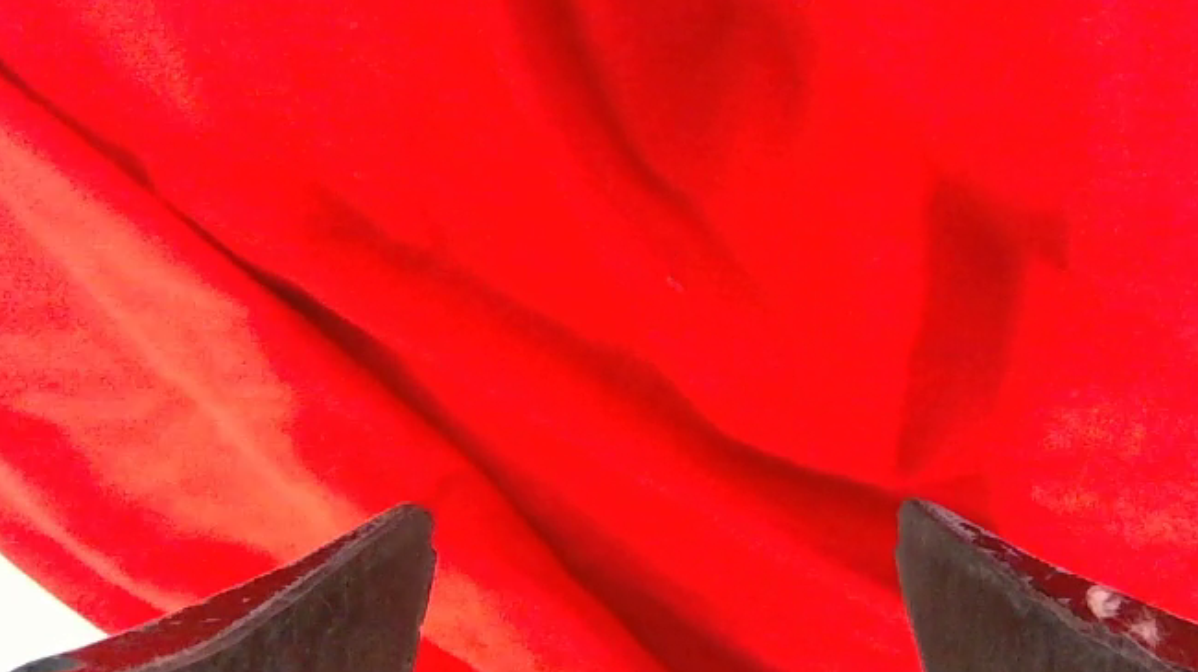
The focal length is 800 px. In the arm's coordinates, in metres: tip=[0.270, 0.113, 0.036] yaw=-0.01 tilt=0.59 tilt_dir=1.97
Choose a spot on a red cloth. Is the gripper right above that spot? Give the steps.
Red cloth: pixel (645, 271)
Going straight down, the gripper lands at: (693, 470)
Offset right in the image ≈ -0.009 m
Offset up in the image ≈ 0.043 m
Image right, in the arm's axes = (cos(yaw), sin(yaw)) = (cos(-0.01), sin(-0.01)) = (1.000, -0.010)
Image up, in the arm's axes = (-sin(yaw), cos(yaw)) = (0.010, 1.000)
Move = offset right × image right + offset up × image up = -0.009 × (1.000, -0.010) + 0.043 × (0.010, 1.000) = (-0.009, 0.043) m
Goal = tip + move = (0.270, 0.113) + (-0.009, 0.043) = (0.261, 0.156) m
Distance to move = √((-0.009)² + 0.043²) = 0.044 m
Lined up (within 0.02 m)? 0.044 ≥ 0.02, so no
